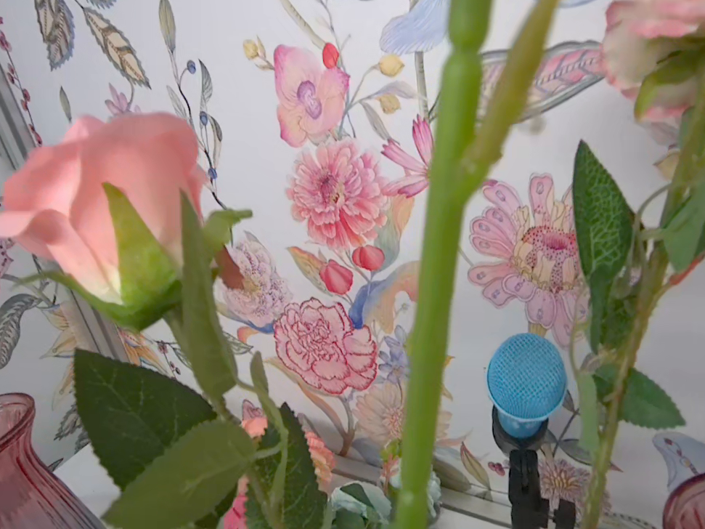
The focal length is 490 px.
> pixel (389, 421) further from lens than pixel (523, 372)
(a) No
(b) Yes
b
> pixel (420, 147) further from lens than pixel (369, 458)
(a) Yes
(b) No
b
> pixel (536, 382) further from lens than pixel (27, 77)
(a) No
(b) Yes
a
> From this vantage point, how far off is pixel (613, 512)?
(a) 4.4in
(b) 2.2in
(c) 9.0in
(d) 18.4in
d
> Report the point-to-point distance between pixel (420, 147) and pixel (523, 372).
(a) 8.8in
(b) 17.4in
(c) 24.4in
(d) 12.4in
a
